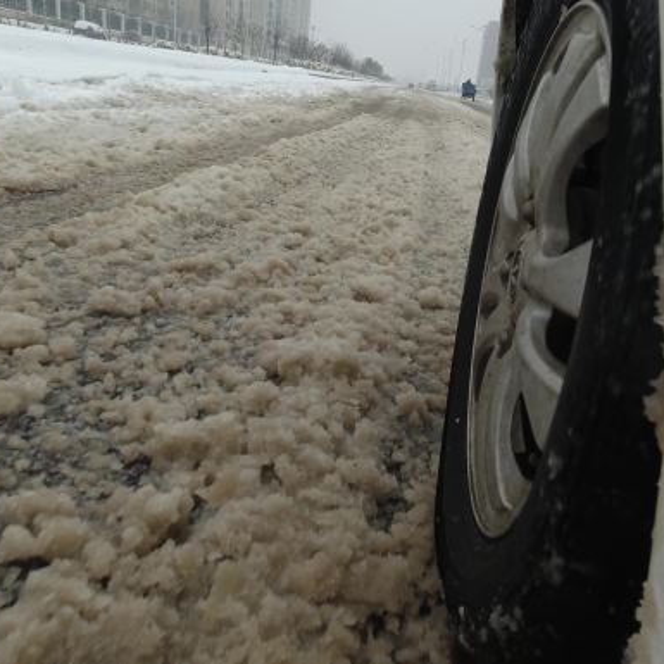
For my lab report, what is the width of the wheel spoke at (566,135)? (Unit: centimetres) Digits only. 5
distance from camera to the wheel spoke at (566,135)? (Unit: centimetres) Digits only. 59
